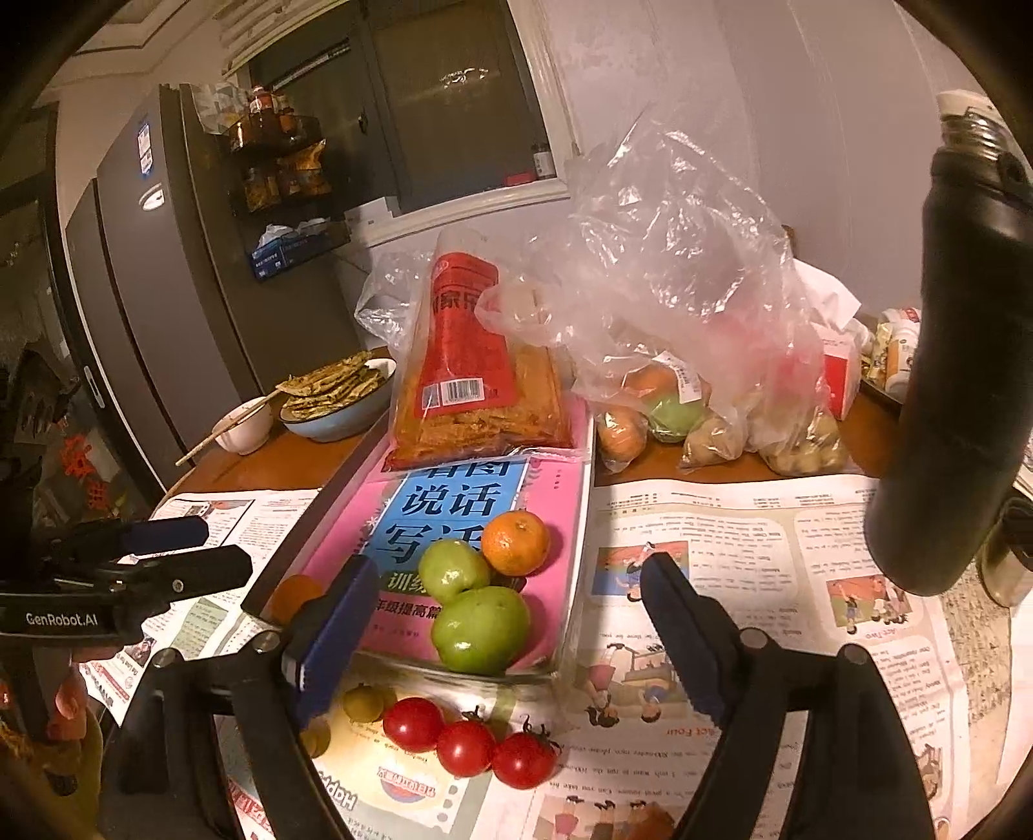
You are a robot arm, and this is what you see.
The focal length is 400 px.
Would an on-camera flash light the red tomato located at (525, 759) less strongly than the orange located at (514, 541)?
no

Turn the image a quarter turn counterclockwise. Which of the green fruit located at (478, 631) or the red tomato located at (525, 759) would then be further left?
the green fruit

